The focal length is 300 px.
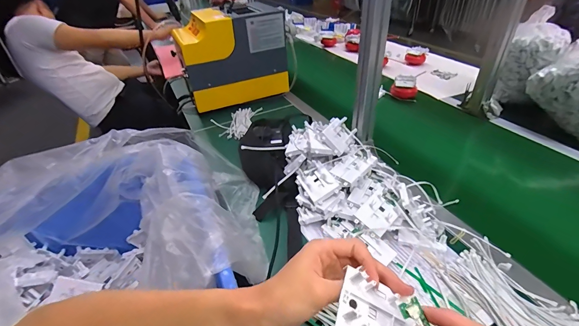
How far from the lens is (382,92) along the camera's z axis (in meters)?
1.04

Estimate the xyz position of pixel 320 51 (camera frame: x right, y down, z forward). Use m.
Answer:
(0.159, -0.573, 1.534)

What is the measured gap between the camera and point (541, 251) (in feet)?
2.83

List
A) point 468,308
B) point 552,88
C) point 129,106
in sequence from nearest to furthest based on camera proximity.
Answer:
point 468,308, point 552,88, point 129,106

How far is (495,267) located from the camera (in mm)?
483

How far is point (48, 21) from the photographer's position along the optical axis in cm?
113.7

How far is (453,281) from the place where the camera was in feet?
1.53

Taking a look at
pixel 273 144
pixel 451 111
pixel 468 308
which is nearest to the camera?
pixel 468 308

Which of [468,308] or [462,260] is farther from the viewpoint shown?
[462,260]

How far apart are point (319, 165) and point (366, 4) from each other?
12.59 inches

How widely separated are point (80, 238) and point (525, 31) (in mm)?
1217

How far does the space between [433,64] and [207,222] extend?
3.797 feet

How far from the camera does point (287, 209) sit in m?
0.61

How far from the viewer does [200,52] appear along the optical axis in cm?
84.7

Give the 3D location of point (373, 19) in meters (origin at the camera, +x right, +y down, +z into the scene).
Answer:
(0.160, -0.275, 0.569)

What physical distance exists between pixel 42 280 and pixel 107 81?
45.14 inches

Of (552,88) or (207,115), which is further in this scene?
(207,115)

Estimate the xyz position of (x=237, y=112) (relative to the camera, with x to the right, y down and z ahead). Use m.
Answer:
(-0.165, -0.161, 0.957)

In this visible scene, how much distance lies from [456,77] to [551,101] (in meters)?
0.39

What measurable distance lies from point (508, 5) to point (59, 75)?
5.144ft

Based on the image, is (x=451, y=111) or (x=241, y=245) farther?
(x=451, y=111)

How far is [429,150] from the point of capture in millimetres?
1024

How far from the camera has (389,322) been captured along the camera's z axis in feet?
0.85
